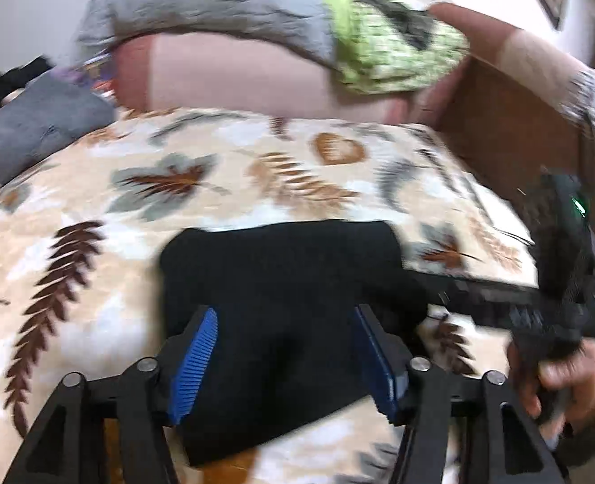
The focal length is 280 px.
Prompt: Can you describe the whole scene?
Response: A folded black cloth lies on a cream cover printed with brown and grey leaves, on what looks like a sofa or bed with a pinkish padded back. More fabric is draped over the back, and the camera's own gripper fingers reach in from the bottom. On the right, a hand holds another black gripper-like device that reaches the dark cloth.

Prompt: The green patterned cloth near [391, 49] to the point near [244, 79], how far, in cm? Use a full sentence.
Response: The actual distance between the green patterned cloth near [391, 49] and the point near [244, 79] is close to 36.1cm.

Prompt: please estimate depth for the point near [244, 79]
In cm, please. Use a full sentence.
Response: Along the camera's viewing axis, the point near [244, 79] is 52.2cm out.

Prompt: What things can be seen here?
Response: There is a black cloth, a leaf-print cover, a pinkish padded backrest, grey and green fabrics, black gripper fingers with blue pads, and a hand holding a black device.

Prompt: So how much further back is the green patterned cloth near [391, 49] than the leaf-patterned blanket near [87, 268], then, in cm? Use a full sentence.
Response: The depth offset of the green patterned cloth near [391, 49] relative to the leaf-patterned blanket near [87, 268] is 31.0cm.

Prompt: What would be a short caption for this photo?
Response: Handling a black cloth with grippers

